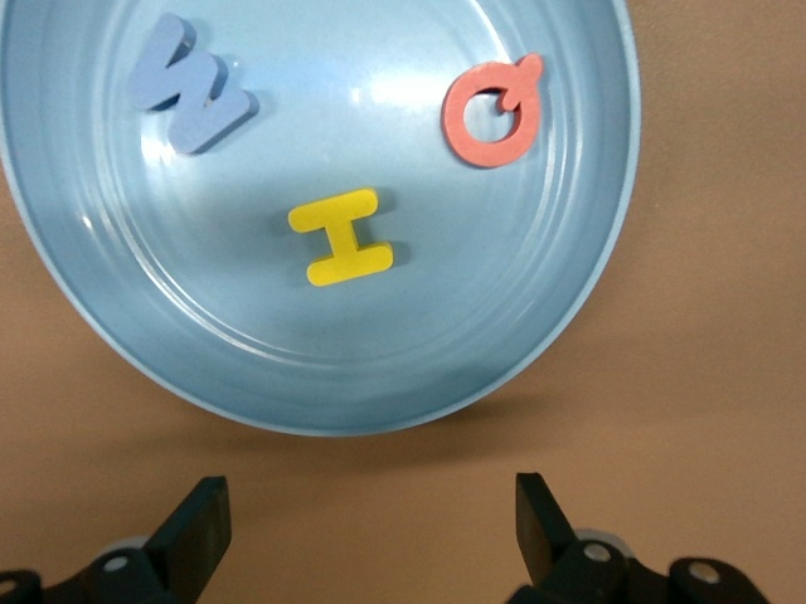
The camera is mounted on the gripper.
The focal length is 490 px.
Input: Tell me how much farther the gripper must advance to line up with the blue plate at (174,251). In cm, please.
Output: Around 2.5 cm.
Input: To aim at the blue plate, where should the TCP go, across and up or down (cm)?
Output: Left by 7.4 cm / up by 7.7 cm.
